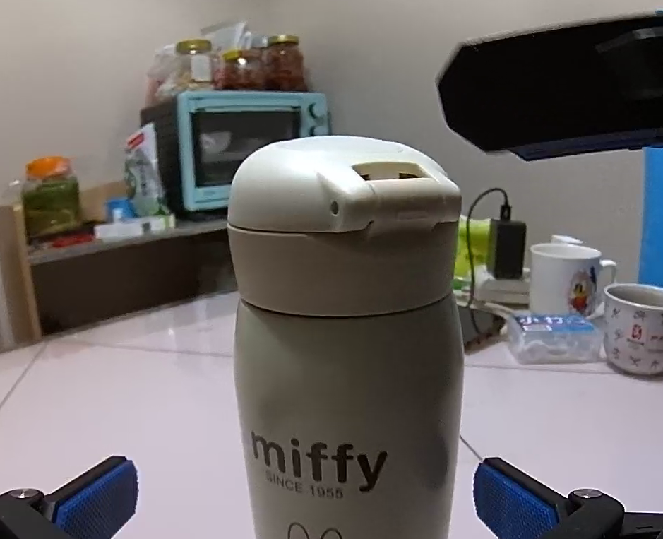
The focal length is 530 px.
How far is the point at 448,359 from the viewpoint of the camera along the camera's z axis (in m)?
0.140

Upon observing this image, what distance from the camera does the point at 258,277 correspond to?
5.20 inches

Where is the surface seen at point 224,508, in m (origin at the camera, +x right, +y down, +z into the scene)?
(-0.061, 0.136, 0.276)

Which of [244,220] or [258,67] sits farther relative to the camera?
[258,67]

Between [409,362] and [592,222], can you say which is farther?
[592,222]

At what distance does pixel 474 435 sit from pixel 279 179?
0.930ft

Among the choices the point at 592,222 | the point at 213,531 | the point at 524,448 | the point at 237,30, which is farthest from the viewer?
the point at 237,30

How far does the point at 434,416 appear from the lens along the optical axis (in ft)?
0.455

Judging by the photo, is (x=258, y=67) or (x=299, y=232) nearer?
(x=299, y=232)

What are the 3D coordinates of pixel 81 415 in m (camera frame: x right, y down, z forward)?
(-0.205, 0.116, 0.390)

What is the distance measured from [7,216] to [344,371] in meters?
1.266

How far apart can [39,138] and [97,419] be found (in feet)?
3.629

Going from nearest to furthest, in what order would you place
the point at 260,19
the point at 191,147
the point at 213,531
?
the point at 213,531 < the point at 191,147 < the point at 260,19

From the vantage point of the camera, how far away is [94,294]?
1.266 meters

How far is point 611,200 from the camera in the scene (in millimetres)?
964

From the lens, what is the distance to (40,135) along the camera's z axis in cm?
120.5

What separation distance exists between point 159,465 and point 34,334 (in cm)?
76.3

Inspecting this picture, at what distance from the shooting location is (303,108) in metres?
1.383

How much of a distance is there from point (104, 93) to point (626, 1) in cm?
129.0

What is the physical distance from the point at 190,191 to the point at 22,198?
41.6 cm

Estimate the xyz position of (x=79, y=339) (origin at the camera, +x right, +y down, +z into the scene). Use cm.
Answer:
(-30.1, 7.8, 58.1)

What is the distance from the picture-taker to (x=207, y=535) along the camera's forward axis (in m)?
0.253

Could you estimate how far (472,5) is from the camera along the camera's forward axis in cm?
109.5
